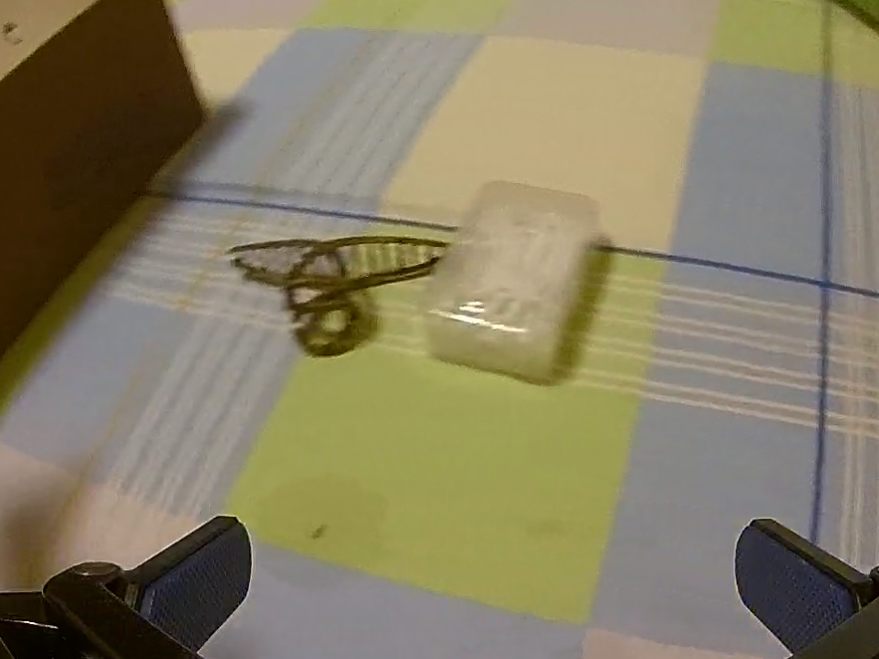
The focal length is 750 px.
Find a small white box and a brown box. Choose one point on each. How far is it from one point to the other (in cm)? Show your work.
Small white box: at (504, 293), depth: about 30.4 cm
Brown box: at (11, 117), depth: about 29.8 cm
Gap in the image plane: about 25.6 cm
Depth gap = 30.4 - 29.8 = 0.6 cm
Distance = sqrt(gap in the image plane^2 + depth gap^2) = sqrt(25.6^2 + 0.6^2) = 25.6 cm
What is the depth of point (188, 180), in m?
0.41
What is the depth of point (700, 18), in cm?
45.8
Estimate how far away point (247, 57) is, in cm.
48.1
